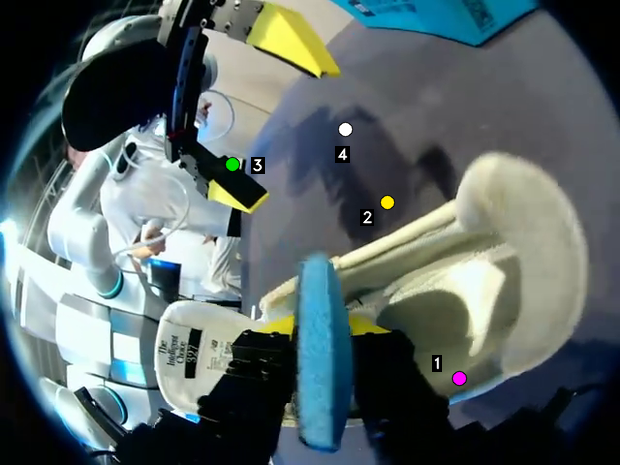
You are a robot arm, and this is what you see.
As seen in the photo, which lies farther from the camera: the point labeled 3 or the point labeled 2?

the point labeled 2

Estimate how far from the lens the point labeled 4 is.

about 10.4 inches

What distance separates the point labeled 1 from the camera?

about 3.7 inches

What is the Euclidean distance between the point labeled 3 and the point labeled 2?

about 5.5 inches

